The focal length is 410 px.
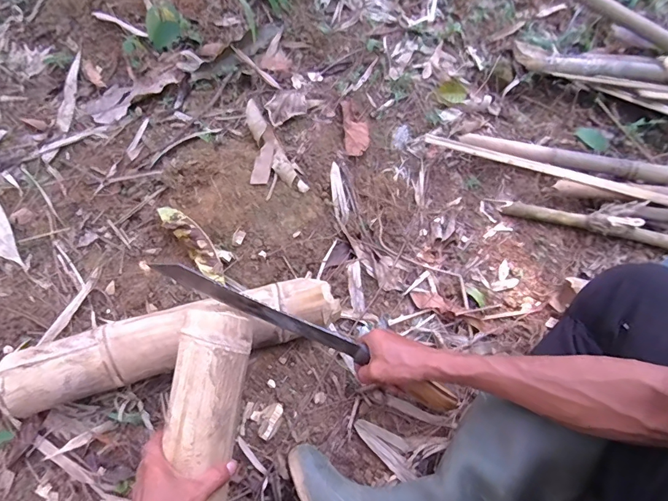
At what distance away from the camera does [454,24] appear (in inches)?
35.13

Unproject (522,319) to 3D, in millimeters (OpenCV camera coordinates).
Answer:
(302, 110, 659)

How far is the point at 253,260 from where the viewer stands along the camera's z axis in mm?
667

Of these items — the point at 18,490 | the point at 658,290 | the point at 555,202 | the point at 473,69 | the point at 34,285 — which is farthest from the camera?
the point at 473,69

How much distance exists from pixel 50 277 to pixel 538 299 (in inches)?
31.14

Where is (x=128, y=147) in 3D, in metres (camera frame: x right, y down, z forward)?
(-0.382, -0.192, 0.764)

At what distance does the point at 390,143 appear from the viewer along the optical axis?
798mm

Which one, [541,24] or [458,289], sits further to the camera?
[541,24]

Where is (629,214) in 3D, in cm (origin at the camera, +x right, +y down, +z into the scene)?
(50.2, -6.1, 70.0)

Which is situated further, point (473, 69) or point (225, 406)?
point (473, 69)

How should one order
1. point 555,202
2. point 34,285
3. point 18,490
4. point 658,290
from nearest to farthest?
1. point 658,290
2. point 18,490
3. point 34,285
4. point 555,202

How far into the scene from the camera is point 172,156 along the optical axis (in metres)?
0.748

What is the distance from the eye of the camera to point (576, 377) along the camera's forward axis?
405mm

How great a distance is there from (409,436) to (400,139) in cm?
53.0

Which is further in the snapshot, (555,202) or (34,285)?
(555,202)

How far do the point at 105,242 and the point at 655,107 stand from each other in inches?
42.23

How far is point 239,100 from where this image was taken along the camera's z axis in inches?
31.93

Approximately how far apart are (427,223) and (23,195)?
0.711m

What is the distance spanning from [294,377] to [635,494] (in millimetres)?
425

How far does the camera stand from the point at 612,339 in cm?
45.3

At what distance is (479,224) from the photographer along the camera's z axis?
73.1 cm

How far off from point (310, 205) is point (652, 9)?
39.89 inches

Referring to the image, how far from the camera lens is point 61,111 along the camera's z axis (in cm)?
78.6
